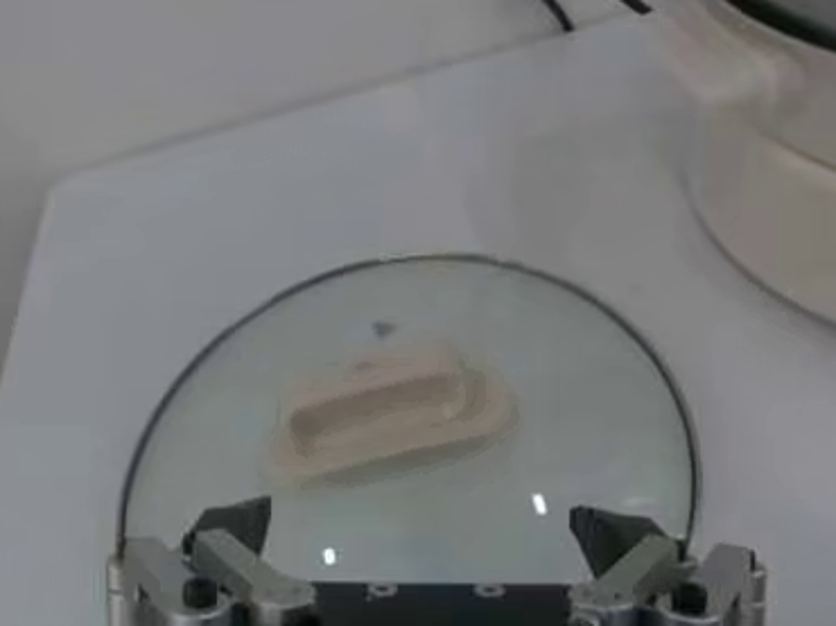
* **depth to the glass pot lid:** 13.3 inches
